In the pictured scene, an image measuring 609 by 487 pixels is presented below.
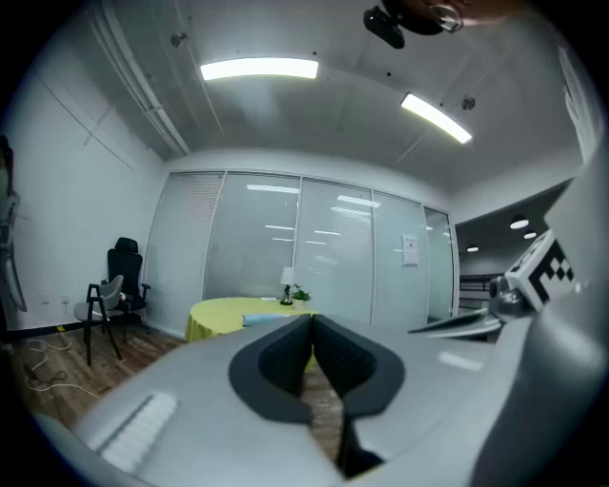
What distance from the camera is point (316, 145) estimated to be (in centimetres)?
210.8

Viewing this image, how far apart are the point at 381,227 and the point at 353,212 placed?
485 mm

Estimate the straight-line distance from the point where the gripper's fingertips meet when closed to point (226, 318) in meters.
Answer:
0.94

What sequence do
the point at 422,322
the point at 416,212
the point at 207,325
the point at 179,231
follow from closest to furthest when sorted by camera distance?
the point at 207,325 → the point at 179,231 → the point at 422,322 → the point at 416,212

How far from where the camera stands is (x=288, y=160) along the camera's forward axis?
1.99 metres

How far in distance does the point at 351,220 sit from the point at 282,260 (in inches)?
42.85

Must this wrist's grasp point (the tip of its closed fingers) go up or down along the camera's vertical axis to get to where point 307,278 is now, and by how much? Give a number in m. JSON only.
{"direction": "down", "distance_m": 0.377}

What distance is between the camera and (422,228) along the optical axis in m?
2.13

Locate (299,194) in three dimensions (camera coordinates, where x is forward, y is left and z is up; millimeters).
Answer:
(1905, 109, 665)

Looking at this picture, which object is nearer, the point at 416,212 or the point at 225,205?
the point at 225,205

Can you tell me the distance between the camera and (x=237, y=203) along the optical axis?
176.0cm

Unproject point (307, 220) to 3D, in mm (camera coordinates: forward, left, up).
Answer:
(1849, -8, 296)

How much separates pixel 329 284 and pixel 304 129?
2566 millimetres

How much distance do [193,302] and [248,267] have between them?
87.1 cm

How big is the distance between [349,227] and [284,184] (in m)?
1.10

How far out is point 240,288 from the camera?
5.160 ft

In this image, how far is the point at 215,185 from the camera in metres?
1.76

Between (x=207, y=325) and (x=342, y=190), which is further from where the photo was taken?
(x=342, y=190)

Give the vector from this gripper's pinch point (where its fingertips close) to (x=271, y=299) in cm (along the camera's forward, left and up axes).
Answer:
(135.2, 39.1, -55.5)

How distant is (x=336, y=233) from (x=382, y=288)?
100.6 centimetres

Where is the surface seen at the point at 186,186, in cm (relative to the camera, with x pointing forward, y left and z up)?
(168.8, 179.0, 83.7)

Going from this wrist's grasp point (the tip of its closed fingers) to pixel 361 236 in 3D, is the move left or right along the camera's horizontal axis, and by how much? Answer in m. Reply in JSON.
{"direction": "right", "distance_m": 0.739}

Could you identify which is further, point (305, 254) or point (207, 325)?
point (305, 254)

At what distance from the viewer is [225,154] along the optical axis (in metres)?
1.86

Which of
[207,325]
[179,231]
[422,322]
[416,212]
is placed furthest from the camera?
[416,212]

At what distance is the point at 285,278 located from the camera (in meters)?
1.39

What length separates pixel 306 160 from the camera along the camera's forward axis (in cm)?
202.9
